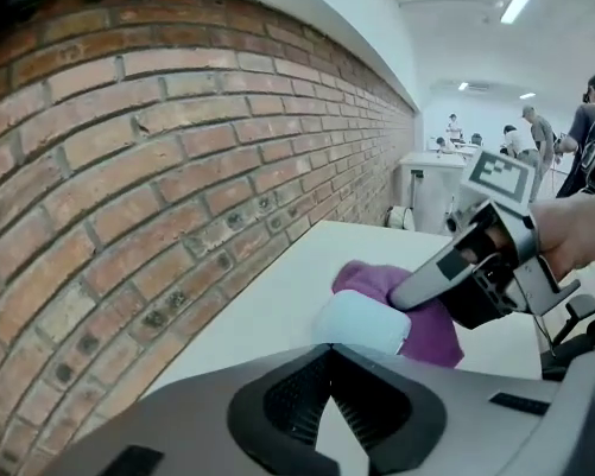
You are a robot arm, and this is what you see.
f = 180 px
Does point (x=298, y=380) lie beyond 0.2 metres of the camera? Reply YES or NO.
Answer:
NO
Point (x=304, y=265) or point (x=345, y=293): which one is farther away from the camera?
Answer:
point (x=304, y=265)
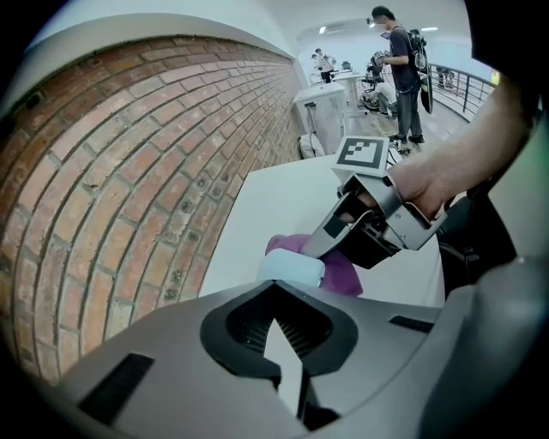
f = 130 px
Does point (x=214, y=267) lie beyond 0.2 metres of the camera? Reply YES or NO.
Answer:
YES
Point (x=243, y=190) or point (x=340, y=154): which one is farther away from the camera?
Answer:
point (x=243, y=190)
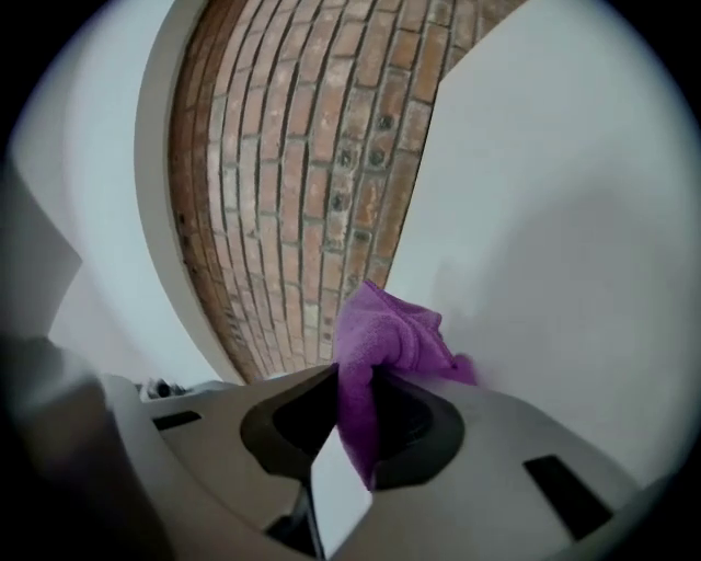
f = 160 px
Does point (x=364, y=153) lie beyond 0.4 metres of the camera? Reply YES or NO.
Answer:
NO
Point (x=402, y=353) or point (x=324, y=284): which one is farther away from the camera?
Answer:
point (x=324, y=284)
